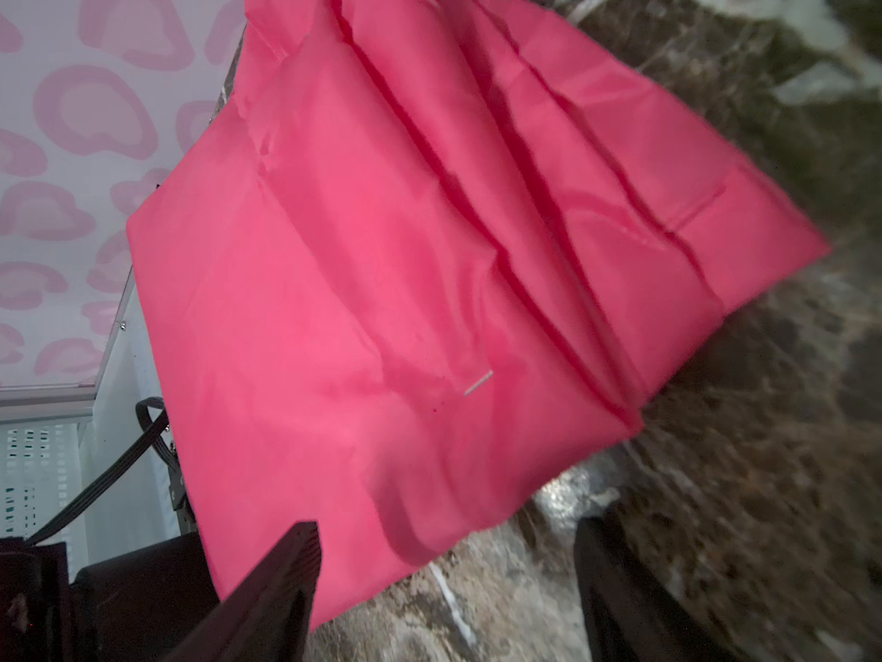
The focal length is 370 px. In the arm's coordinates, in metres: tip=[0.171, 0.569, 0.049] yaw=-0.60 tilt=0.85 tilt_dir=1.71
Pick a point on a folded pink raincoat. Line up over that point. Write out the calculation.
Folded pink raincoat: at (401, 258)
Going straight down, the gripper lands at: (444, 542)
Gap right in the image ≈ -0.010 m
Gap up in the image ≈ 0.071 m
Image right, in the arm's axes = (cos(yaw), sin(yaw)) = (cos(-0.60), sin(-0.60)) = (0.825, -0.565)
Image up, in the arm's axes = (-sin(yaw), cos(yaw)) = (0.565, 0.825)
Move = gap right × image right + gap up × image up = -0.010 × (0.825, -0.565) + 0.071 × (0.565, 0.825) = (0.032, 0.064) m
Goal = tip + move = (0.171, 0.569) + (0.032, 0.064) = (0.203, 0.633) m
Distance to move = √(0.032² + 0.064²) = 0.072 m
Already lined up (within 0.02 m)? 0.072 ≥ 0.02, so no
